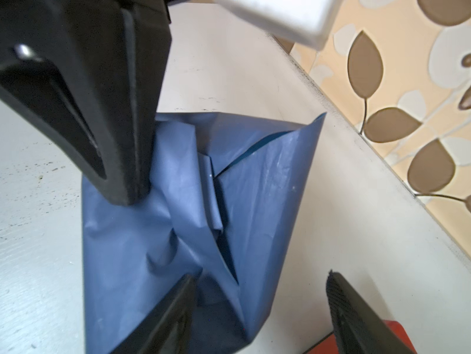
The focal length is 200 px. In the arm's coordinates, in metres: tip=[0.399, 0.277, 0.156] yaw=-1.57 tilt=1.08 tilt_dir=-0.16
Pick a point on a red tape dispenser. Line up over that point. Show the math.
Red tape dispenser: pixel (385, 336)
Where the gripper would land: (260, 286)
Gap right in the image ≈ 0.025 m
Gap up in the image ≈ -0.016 m
Image right, in the arm's axes = (cos(yaw), sin(yaw)) = (cos(-1.57), sin(-1.57)) = (0.001, -1.000)
Image up, in the arm's axes = (-sin(yaw), cos(yaw)) = (1.000, 0.001)
Move = gap right × image right + gap up × image up = 0.025 × (0.001, -1.000) + (-0.016) × (1.000, 0.001) = (-0.016, -0.025) m
Target = tip + move = (0.399, 0.277) + (-0.016, -0.025) = (0.383, 0.252) m
Length of the move = √((-0.016)² + (-0.025)²) = 0.030 m
Lined up before moving (within 0.02 m)? 0.030 ≥ 0.02, so no
